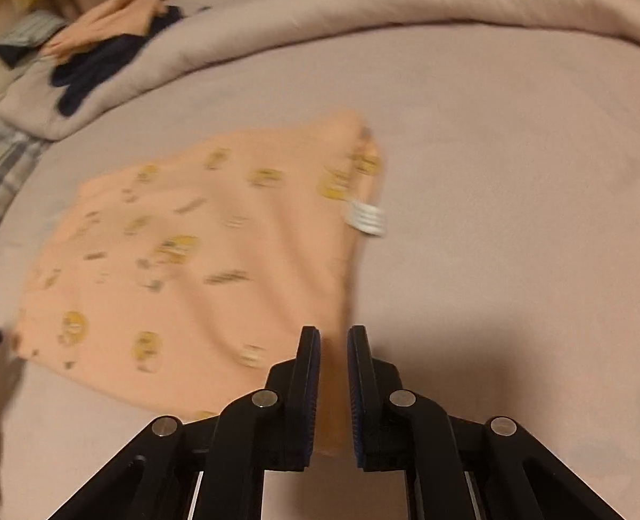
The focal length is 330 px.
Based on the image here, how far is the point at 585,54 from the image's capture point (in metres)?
0.220

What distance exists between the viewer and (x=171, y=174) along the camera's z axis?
0.258m

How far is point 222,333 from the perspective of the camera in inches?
6.12

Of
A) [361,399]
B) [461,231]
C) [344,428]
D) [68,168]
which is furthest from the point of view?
[68,168]

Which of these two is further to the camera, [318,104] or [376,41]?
[376,41]

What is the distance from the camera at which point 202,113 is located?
1.129ft

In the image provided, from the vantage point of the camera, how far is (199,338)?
158 millimetres

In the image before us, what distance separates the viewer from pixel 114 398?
167 millimetres

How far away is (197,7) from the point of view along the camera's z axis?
21.86 inches

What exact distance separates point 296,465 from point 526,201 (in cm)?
18.0

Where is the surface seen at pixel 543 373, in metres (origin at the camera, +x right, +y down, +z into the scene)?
(0.098, 0.051, 0.114)

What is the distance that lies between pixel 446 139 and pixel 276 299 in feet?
0.523

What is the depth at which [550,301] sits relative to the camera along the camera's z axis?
0.424ft

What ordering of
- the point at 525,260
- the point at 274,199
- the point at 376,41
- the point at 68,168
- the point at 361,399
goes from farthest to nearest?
1. the point at 68,168
2. the point at 376,41
3. the point at 274,199
4. the point at 525,260
5. the point at 361,399

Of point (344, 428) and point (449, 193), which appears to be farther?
point (449, 193)

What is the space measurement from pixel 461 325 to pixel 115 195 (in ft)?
1.060

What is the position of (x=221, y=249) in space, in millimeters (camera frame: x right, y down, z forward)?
(-57, -6, 183)

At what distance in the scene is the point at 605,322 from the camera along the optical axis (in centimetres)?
11.2

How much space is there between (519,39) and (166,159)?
40.7 cm

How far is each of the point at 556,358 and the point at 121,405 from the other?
242mm

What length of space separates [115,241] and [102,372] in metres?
0.106

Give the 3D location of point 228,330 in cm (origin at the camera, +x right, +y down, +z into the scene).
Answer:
(-4.6, 3.5, 15.5)

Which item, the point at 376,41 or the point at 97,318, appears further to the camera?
the point at 376,41
